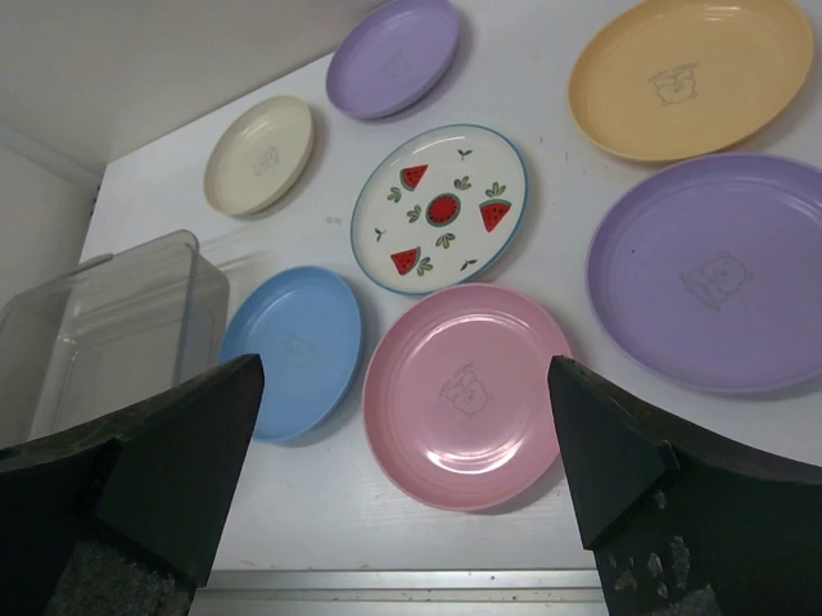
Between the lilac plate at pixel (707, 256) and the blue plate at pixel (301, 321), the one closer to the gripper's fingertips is the lilac plate.
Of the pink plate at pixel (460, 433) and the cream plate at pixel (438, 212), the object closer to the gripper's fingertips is the pink plate.
